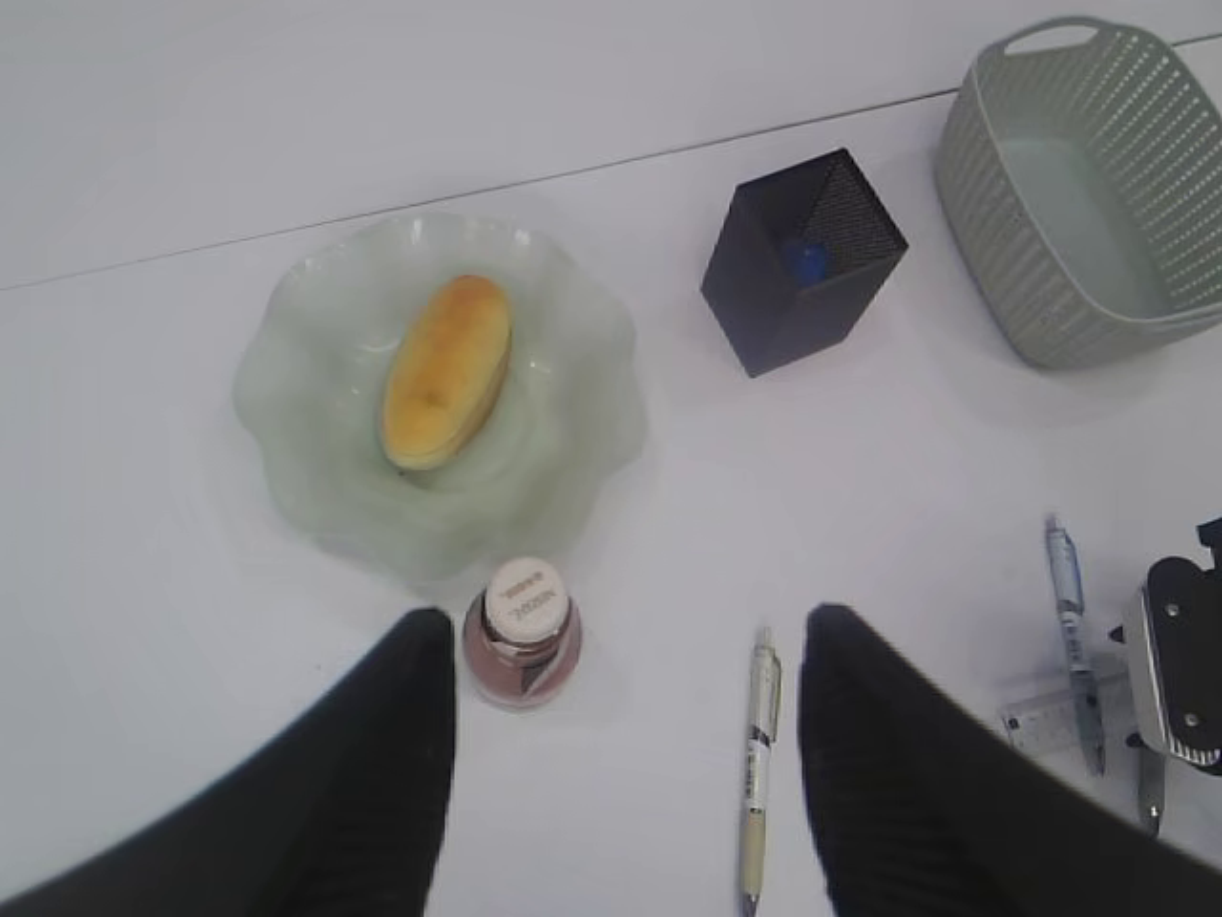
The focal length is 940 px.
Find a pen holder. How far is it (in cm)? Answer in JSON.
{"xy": [812, 243], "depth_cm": 57.6}
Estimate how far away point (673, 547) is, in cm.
54.3
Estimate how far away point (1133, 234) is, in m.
0.651
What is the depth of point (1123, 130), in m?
0.647
